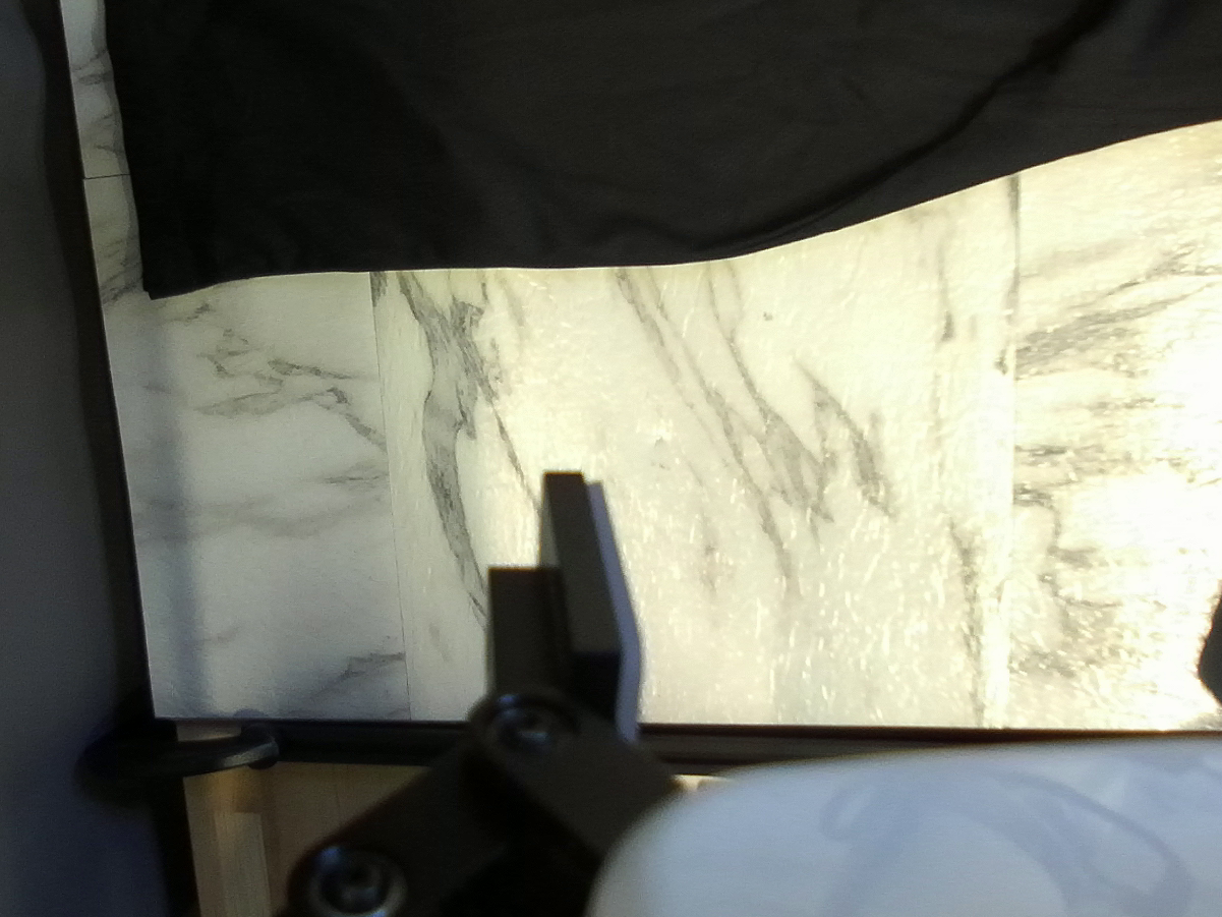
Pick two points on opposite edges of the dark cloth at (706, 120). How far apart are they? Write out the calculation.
Physical span ≈ 50.7 cm
Endpoints: (124, 120), (1208, 120)
Apparent span = 1208 - 124 = 1084 px
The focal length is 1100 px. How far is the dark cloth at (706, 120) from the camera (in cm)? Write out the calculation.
Distance from the camera = focal length × physical span / apparent span = 1100 × 50.7 / 1084 = 51.4 cm
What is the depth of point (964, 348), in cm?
51.3
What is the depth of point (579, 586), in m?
0.116
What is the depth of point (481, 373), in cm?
56.7
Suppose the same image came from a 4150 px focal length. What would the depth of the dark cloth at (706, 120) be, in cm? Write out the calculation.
Distance from the camera = focal length × physical span / apparent span = 4150 × 50.7 / 1084 = 194.1 cm
